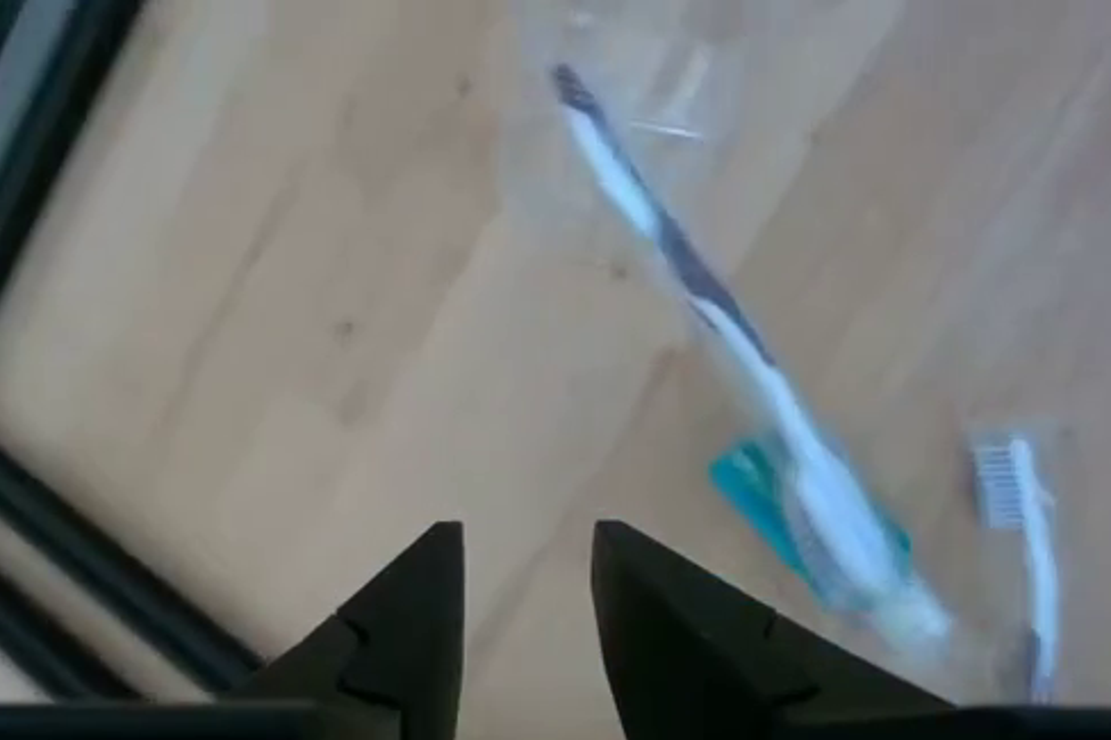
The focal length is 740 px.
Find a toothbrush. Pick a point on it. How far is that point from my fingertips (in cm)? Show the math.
Where the fingertips would meet: at (522, 546), depth ~ 11.0 cm
Toothbrush: at (841, 513), depth ~ 26.5 cm
Ahead = object depth - fingertip depth = 26.5 - 11.0 = 15.5 cm
Right of the fingertips ~ 13.0 cm
Down from the fingertips ~ 1.6 cm
Distance = sqrt(ahead**2 + right**2 + down**2) = sqrt(15.5**2 + 13.0**2 + 1.6**2) = 20.3 cm
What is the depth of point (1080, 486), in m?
0.247
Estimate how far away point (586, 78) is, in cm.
29.1
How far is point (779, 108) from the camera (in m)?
0.273
